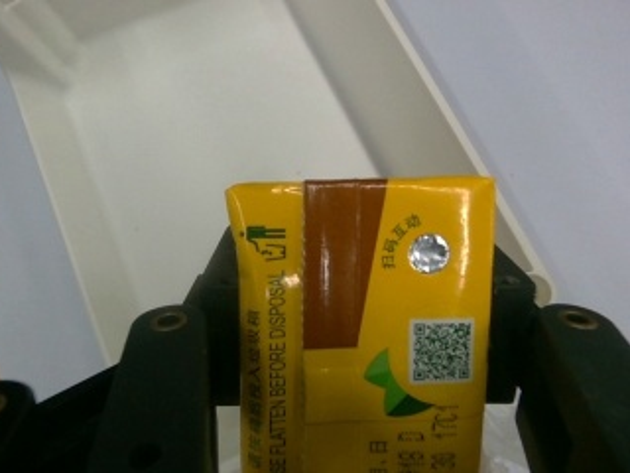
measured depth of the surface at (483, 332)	73 mm
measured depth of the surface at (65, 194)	253 mm
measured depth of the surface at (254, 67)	295 mm
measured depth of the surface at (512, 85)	295 mm
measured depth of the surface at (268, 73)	294 mm
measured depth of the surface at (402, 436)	74 mm
